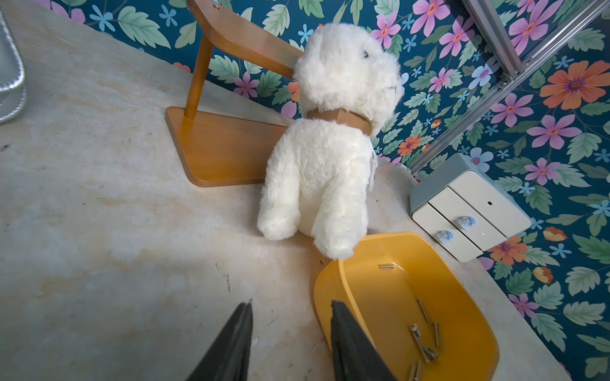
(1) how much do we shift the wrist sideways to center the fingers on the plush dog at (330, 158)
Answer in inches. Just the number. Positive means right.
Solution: +1.4
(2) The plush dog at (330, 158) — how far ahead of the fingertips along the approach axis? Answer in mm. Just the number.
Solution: 144
